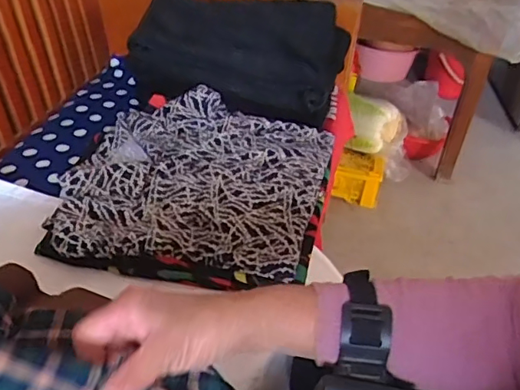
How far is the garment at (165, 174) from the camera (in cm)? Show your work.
Opposite edges: (59, 180), (327, 178)
Real span ≈ 36.7 cm
Span in pixels = √((327 − 59)² + (180 − 178)²) = 268 px
Focal length ≈ 540 px
Distance from the camera = focal length × real span / span in pixels = 540 × 36.7 / 268 = 73.9 cm
